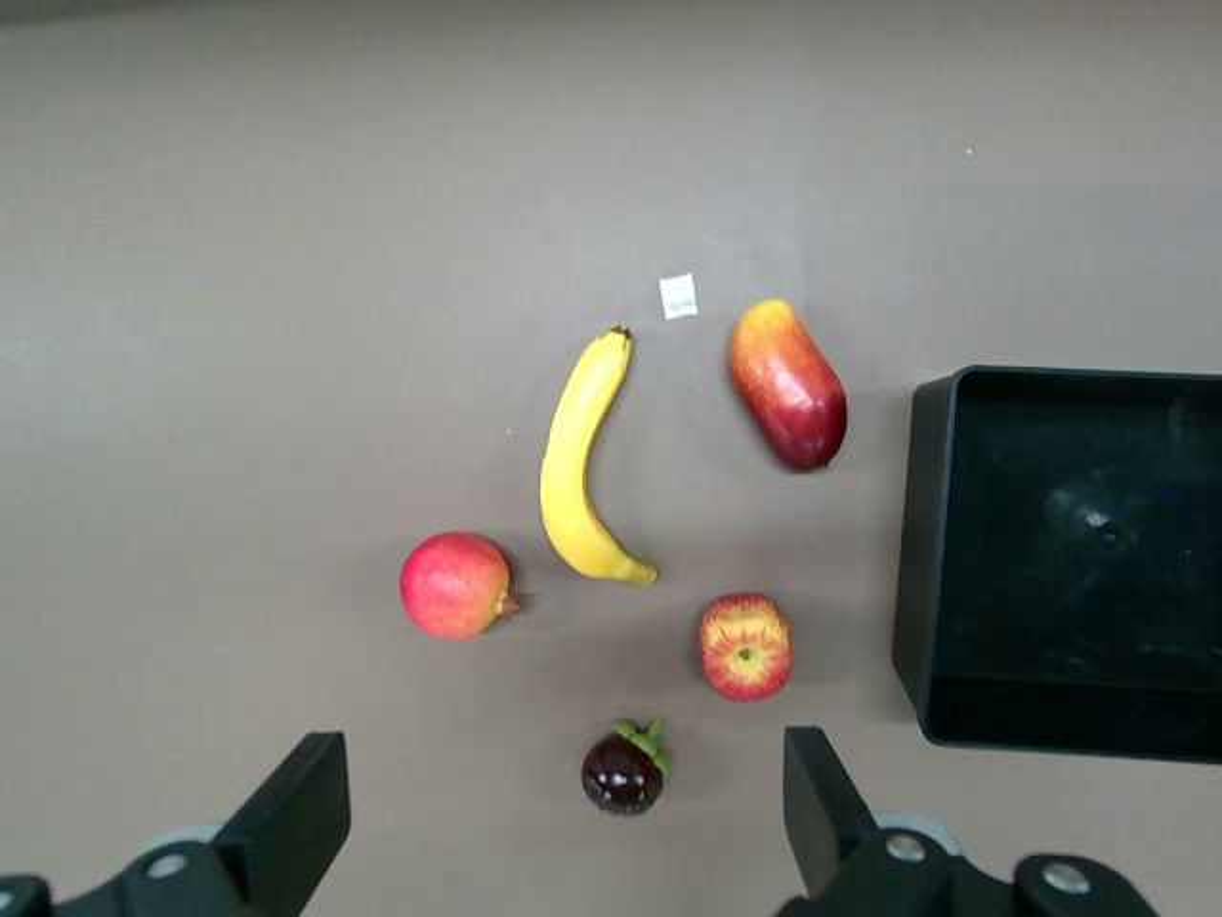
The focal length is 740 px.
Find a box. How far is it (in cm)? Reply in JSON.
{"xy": [1058, 600], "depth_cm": 55.0}
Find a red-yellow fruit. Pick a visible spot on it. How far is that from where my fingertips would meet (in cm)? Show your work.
Where the fingertips would meet: pixel (570, 746), depth ~ 16.4 cm
Red-yellow fruit: pixel (787, 383), depth ~ 49.4 cm
Forward = object depth - fingertip depth = 49.4 - 16.4 = 33.0 cm
Right of the fingertips ~ 12.4 cm
Down from the fingertips ~ -11.8 cm
Straight-line distance = sqrt(forward**2 + right**2 + down**2) = sqrt(33.0**2 + 12.4**2 + (-11.8)**2) = 37.2 cm
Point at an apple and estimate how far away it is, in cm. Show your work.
Position in the image: (745, 629)
Opposite edges: (740, 592), (749, 699)
Size in the image = sqrt((749 - 740)**2 + (699 - 592)**2) = 107 px
Real size ~ 7.3 cm
Depth = focal length * real size / size in the image = 740 * 7.3 / 107 = 50.5 cm
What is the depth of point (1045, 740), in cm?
46.4
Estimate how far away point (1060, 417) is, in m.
0.536
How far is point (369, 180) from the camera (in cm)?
55.3
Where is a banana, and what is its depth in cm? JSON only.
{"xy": [579, 535], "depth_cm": 53.5}
